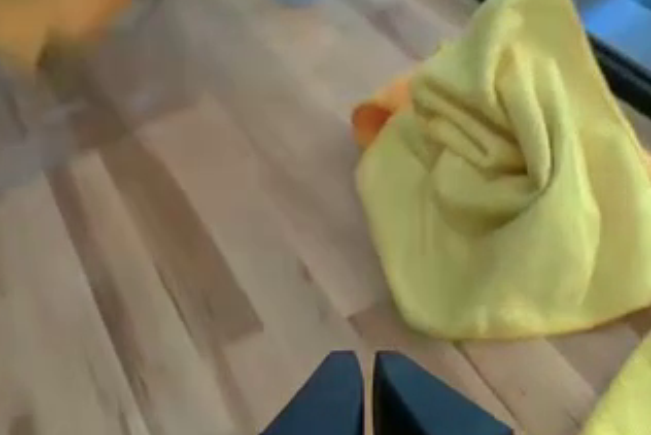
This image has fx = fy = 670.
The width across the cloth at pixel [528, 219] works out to 171 millimetres.
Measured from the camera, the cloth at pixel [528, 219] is 364 millimetres away.
